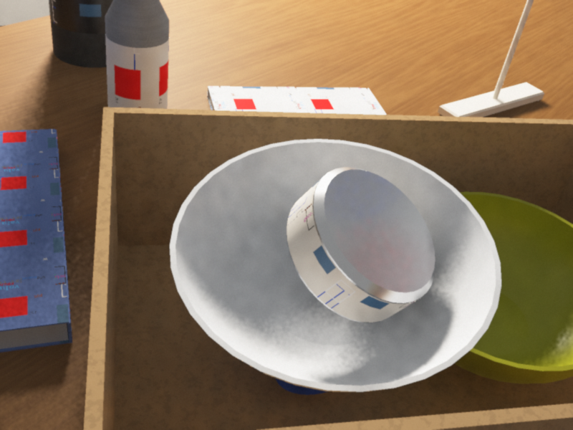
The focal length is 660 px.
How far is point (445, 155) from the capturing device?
510 millimetres

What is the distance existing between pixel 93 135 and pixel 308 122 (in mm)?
256

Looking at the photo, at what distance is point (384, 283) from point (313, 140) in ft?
0.401

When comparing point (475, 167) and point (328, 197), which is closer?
point (328, 197)

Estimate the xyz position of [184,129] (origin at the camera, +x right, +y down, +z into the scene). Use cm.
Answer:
(-7.0, -5.9, 45.3)

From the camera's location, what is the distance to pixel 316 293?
1.141 feet

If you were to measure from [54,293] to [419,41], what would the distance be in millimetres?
663

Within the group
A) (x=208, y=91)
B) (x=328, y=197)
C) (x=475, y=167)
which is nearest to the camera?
(x=328, y=197)

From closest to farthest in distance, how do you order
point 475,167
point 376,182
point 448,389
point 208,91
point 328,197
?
point 328,197 → point 376,182 → point 448,389 → point 475,167 → point 208,91

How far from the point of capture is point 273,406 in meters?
0.410

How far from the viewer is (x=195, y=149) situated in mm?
464

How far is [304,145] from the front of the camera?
16.54 inches

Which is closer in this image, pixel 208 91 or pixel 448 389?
pixel 448 389

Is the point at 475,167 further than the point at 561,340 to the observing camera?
Yes

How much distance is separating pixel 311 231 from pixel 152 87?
0.329 metres

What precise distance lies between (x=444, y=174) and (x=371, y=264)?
20.7 cm

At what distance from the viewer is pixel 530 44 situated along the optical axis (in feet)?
3.188

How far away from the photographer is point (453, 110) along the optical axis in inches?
29.29

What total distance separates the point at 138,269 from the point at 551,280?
303 mm

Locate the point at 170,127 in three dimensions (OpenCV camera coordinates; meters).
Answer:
(-0.079, -0.060, 0.450)

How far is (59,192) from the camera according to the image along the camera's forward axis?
520 millimetres

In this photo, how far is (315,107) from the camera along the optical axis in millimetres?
702

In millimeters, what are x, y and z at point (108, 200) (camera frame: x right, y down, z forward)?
(-98, -8, 362)
